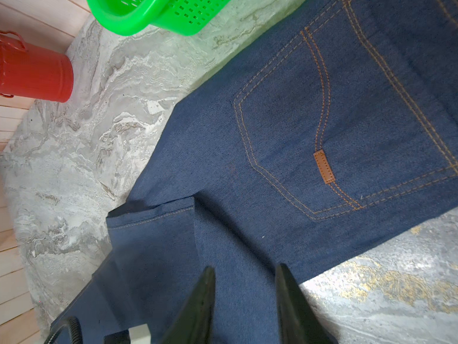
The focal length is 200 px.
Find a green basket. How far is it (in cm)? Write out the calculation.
Position in the image: (178, 10)
Opposite edges: (92, 12), (218, 12)
Size in pixels = 218 - 92 = 126 px
Actual size ~ 12.8 cm
Distance from the camera = focal length * actual size / size in pixels = 200 * 12.8 / 126 = 20.3 cm
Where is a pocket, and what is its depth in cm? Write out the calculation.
Position in the image: (350, 137)
Opposite edges: (282, 48), (393, 198)
Size in pixels = sqrt((393 - 282)**2 + (198 - 48)**2) = 187 px
Actual size ~ 14.9 cm
Distance from the camera = focal length * actual size / size in pixels = 200 * 14.9 / 187 = 15.9 cm
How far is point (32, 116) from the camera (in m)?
0.487
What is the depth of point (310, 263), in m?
0.203
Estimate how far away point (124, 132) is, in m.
0.339
